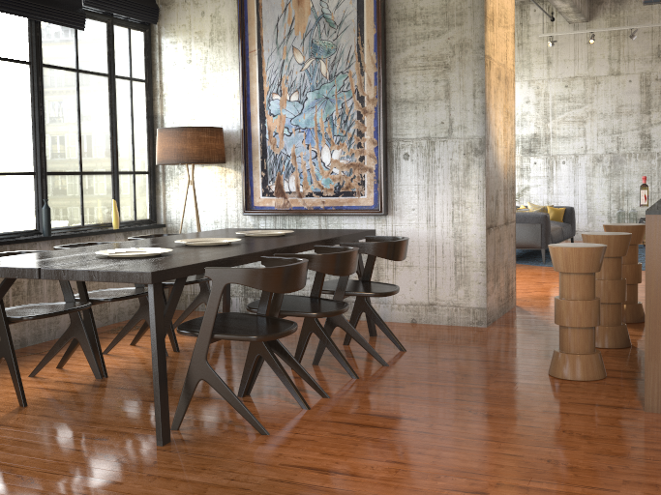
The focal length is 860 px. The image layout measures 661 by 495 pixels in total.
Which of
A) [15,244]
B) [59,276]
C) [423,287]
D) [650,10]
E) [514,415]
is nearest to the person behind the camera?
[59,276]

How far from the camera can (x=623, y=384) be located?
6.21 metres

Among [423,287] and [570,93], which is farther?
[570,93]

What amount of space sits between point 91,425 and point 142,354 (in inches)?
84.9

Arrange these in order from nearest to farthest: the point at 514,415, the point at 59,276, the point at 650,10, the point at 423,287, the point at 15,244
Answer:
1. the point at 59,276
2. the point at 514,415
3. the point at 15,244
4. the point at 423,287
5. the point at 650,10

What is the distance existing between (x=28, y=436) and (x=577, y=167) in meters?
15.8

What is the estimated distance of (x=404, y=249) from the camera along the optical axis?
699cm

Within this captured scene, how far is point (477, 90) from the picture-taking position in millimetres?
8355

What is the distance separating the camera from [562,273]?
6390 mm

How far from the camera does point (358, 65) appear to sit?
28.6 ft

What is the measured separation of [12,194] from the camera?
7709 millimetres

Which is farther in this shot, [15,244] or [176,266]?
[15,244]

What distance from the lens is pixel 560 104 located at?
18.9 meters

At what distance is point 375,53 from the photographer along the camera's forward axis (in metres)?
8.64

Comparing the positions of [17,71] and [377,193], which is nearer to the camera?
[17,71]

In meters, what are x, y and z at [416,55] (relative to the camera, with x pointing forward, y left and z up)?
(8.55, -0.85, 1.91)

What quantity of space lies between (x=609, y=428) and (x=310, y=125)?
4.86m

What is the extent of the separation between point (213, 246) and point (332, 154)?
2781 millimetres

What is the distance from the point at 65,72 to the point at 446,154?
3.86 m

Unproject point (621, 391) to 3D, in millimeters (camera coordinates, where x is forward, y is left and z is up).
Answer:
(6019, -1987, -981)

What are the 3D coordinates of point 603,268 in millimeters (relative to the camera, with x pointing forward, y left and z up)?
(7462, -2318, -175)

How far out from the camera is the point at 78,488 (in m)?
4.18

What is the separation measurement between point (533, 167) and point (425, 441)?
1509 centimetres
